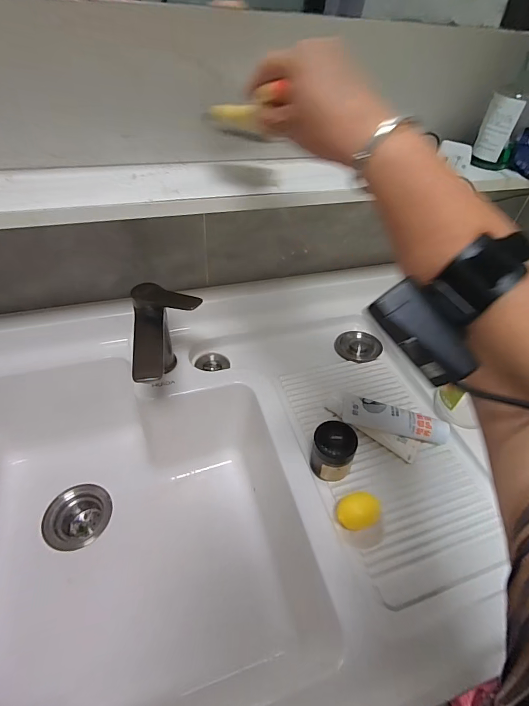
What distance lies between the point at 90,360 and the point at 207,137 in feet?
1.35

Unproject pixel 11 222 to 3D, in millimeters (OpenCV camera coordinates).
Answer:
(-259, -134, 385)

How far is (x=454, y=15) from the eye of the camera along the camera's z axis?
2.857 feet

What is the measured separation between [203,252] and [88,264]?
188 mm

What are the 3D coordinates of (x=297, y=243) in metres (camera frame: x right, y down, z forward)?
(0.064, -0.213, 0.718)

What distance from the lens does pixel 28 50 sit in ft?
1.29

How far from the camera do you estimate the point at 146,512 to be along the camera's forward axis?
2.250 ft

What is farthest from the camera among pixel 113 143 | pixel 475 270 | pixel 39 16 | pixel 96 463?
pixel 96 463

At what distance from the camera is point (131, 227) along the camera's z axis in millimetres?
601

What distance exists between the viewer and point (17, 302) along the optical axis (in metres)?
0.63

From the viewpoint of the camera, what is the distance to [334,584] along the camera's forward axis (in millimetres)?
432

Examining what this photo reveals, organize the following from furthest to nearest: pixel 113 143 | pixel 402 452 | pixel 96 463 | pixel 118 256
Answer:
1. pixel 96 463
2. pixel 118 256
3. pixel 402 452
4. pixel 113 143

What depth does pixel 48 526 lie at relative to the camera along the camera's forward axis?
0.65 meters

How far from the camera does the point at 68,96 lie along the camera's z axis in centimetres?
43.2

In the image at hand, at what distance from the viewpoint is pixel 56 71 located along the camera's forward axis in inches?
16.25

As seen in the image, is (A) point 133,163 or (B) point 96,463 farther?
(B) point 96,463

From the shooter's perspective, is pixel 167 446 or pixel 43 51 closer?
pixel 43 51

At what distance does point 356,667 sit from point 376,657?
0.02 meters

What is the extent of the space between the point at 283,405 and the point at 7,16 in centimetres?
56.1

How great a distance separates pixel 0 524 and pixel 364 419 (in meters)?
0.59

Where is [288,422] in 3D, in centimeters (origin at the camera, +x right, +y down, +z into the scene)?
(3.7, 10.7, 58.0)

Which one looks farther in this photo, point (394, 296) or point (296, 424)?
point (296, 424)

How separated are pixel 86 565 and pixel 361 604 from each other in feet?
1.50
